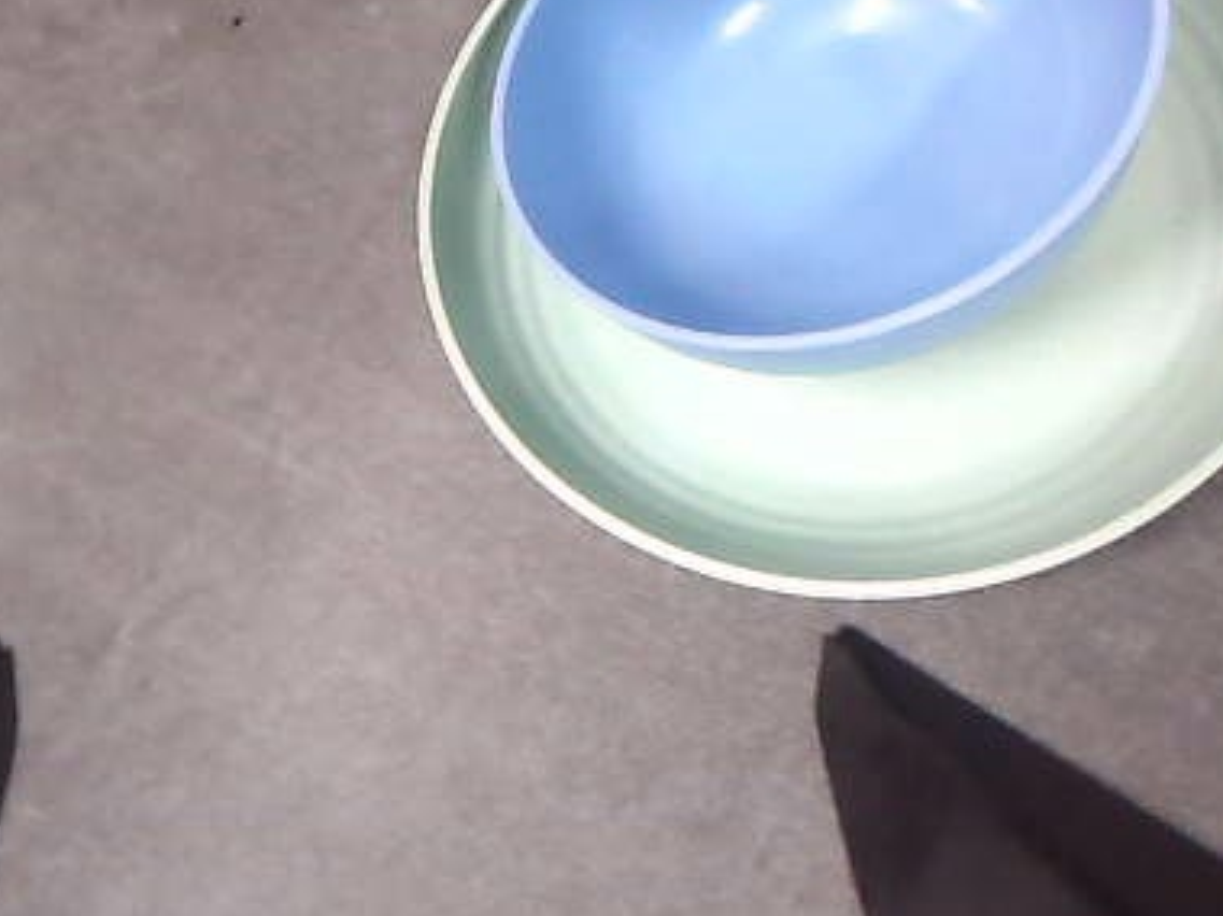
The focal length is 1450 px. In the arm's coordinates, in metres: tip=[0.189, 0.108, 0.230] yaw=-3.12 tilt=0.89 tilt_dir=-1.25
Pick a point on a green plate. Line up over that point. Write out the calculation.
Green plate: pixel (911, 485)
Spot straight below the gripper: (756, 914)
Error right in the image: about 0.043 m
Error up in the image: about 0.085 m
Image right, in the arm's axes = (cos(yaw), sin(yaw)) = (cos(-3.12), sin(-3.12)) = (-1.000, -0.022)
Image up, in the arm's axes = (-sin(yaw), cos(yaw)) = (0.022, -1.000)
Move = error right * image right + error up * image up = 0.043 * (-1.000, -0.022) + 0.085 * (0.022, -1.000) = (-0.041, -0.086) m
New position = tip + move = (0.189, 0.108) + (-0.041, -0.086) = (0.148, 0.022) m
Distance to move = sqrt((-0.041)^2 + (-0.086)^2) = 0.095 m
Lined up to begin with (within 0.02 m)? 0.095 >= 0.02, so no
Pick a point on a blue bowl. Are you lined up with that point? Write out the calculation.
Blue bowl: pixel (830, 62)
Spot straight below the gripper: (756, 914)
Error right in the image: about 0.039 m
Error up in the image: about 0.191 m
Image right, in the arm's axes = (cos(yaw), sin(yaw)) = (cos(-3.12), sin(-3.12)) = (-1.000, -0.022)
Image up, in the arm's axes = (-sin(yaw), cos(yaw)) = (0.022, -1.000)
Move = error right * image right + error up * image up = 0.039 * (-1.000, -0.022) + 0.191 * (0.022, -1.000) = (-0.035, -0.192) m
New position = tip + move = (0.189, 0.108) + (-0.035, -0.192) = (0.154, -0.084) m
Distance to move = sqrt((-0.035)^2 + (-0.192)^2) = 0.195 m
Lined up (within 0.02 m)? 0.195 >= 0.02, so no
